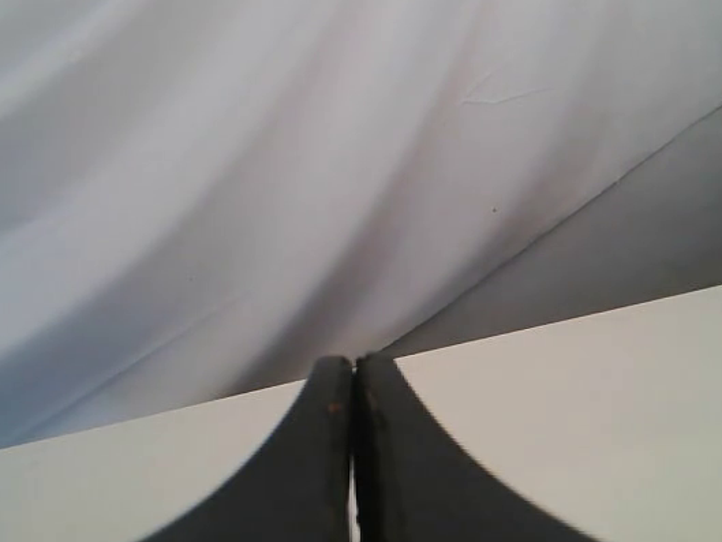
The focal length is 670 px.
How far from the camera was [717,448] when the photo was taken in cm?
34.7

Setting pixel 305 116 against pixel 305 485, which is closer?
pixel 305 485

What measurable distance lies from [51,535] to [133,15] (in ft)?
1.419

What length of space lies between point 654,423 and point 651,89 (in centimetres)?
40.1

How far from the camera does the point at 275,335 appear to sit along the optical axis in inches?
28.89

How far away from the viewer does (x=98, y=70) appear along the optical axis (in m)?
0.612

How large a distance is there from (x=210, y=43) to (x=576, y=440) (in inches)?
18.33

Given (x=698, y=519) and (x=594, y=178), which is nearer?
(x=698, y=519)

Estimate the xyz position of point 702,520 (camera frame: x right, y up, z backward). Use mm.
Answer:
(151, -110, -307)

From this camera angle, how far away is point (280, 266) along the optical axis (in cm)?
70.6

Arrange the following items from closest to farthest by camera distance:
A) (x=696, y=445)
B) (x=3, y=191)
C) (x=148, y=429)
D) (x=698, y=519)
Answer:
(x=698, y=519), (x=696, y=445), (x=148, y=429), (x=3, y=191)

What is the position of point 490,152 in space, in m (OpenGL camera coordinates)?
(0.130, 0.119, -0.673)

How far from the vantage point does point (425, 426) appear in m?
0.092

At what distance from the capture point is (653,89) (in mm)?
660

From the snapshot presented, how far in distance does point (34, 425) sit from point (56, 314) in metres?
0.139

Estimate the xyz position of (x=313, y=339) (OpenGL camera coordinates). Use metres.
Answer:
(-0.053, -0.076, -0.749)

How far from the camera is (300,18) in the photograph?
0.618 m

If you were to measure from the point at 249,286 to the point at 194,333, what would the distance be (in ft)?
0.265

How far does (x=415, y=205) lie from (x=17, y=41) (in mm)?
402

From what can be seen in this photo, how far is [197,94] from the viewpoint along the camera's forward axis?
0.634 m

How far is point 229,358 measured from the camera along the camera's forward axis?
738mm

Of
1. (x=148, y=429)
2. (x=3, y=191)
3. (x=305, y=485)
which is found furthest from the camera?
(x=3, y=191)

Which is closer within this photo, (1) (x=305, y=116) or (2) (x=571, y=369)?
(2) (x=571, y=369)
